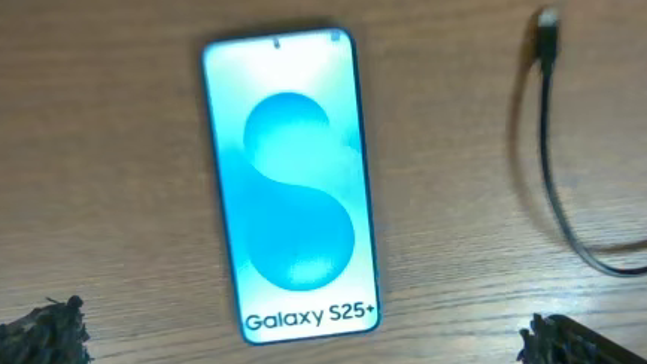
Q1. Estimate the real-world distance between pixel [202, 6] and pixel [255, 158]. A rough figure will do.
A1. 0.08 m

Q2. How far back from the lens is pixel [61, 199]? A rough figure will do.
A2. 0.25 m

Q3. Of pixel [0, 82] and pixel [635, 339], which is a longer way from the camera?
A3. Pixel [635, 339]

Q4. How far does the camera sit from pixel [202, 6]? A rough figure will do.
A4. 0.24 m

Q5. What's the distance from my viewpoint to pixel [202, 202]? A rough figure will do.
A5. 0.25 m

